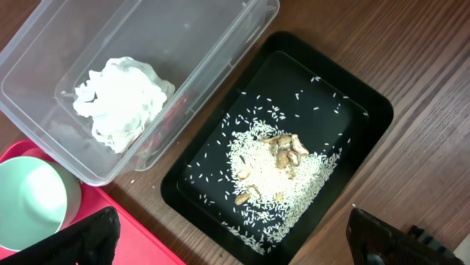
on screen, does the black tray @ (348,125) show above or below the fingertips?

above

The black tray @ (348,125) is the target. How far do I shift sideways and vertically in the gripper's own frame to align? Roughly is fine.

right 16 centimetres, down 6 centimetres

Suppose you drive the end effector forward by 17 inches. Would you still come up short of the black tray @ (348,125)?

no

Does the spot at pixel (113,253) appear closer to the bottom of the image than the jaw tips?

yes

